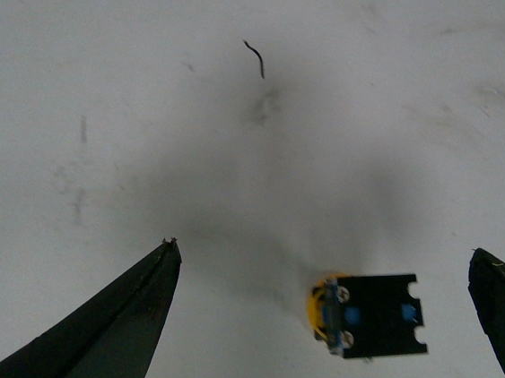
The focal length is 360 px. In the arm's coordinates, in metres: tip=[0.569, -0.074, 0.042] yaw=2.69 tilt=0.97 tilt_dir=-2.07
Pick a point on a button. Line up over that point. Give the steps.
Button: at (353, 315)
Spot straight below the gripper: (283, 291)
Error right in the picture ≈ 0.020 m
Error up in the picture ≈ -0.016 m
Picture right, in the arm's axes = (cos(yaw), sin(yaw)) = (cos(2.69), sin(2.69)) = (-0.900, 0.436)
Picture up, in the arm's axes = (-sin(yaw), cos(yaw)) = (-0.436, -0.900)
Move = error right × picture right + error up × picture up = 0.020 × (-0.900, 0.436) + (-0.016) × (-0.436, -0.900) = (-0.011, 0.023) m
Target = tip + move = (0.569, -0.074) + (-0.011, 0.023) = (0.558, -0.051) m
Distance to move = √((-0.011)² + 0.023²) = 0.025 m
Lined up already (within 0.02 m)? 0.025 ≥ 0.02, so no
